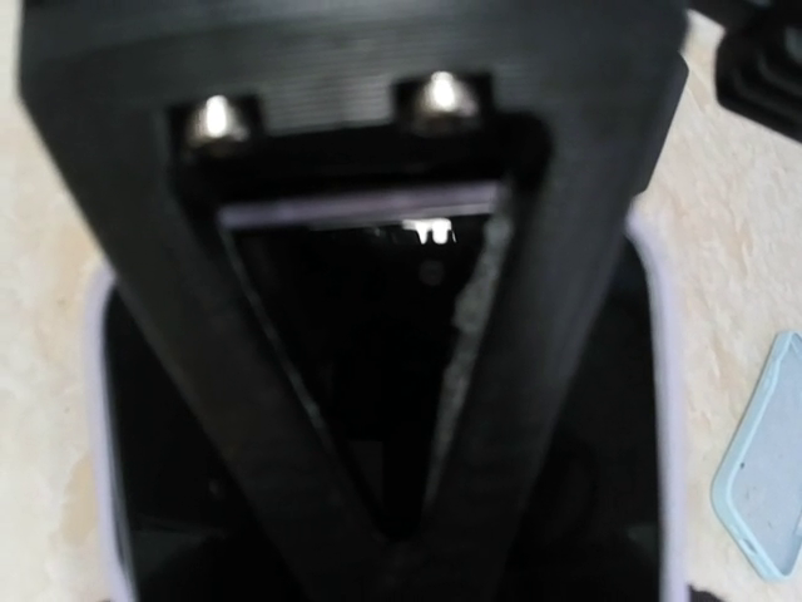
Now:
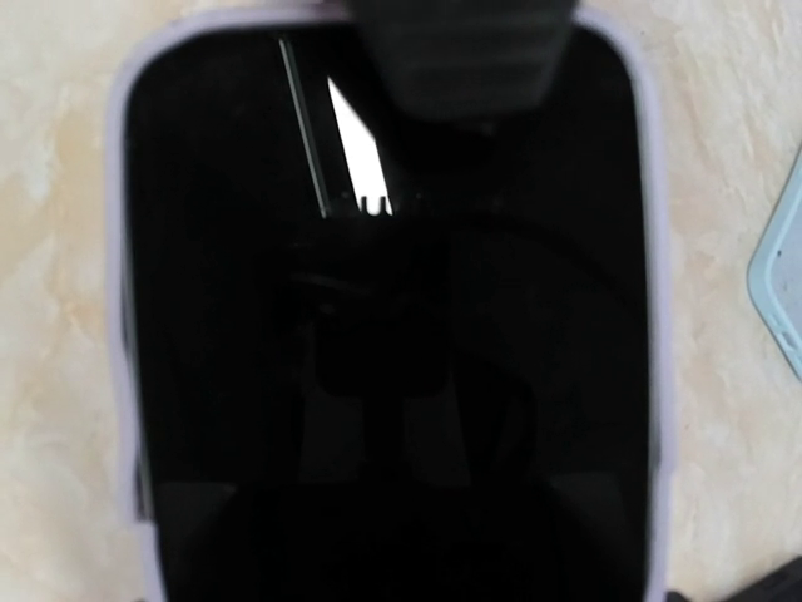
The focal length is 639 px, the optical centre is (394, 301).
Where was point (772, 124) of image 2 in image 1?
[739, 344]
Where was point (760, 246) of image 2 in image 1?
[723, 461]
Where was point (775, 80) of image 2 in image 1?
[742, 301]
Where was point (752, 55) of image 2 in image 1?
[721, 281]
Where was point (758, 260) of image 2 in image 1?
[721, 475]
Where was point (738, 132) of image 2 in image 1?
[706, 357]
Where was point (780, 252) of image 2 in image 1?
[742, 464]
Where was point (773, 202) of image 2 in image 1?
[738, 417]
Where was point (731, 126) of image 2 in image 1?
[699, 352]
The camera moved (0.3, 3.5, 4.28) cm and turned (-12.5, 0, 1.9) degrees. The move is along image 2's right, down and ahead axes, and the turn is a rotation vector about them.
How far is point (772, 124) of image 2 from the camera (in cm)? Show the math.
In image 1: (739, 344)
Lens distortion: too large to triangulate
Estimated depth ≈ 29.9 cm
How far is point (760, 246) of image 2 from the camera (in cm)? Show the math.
In image 1: (723, 461)
Lens distortion: too large to triangulate
Estimated depth ≈ 27.4 cm
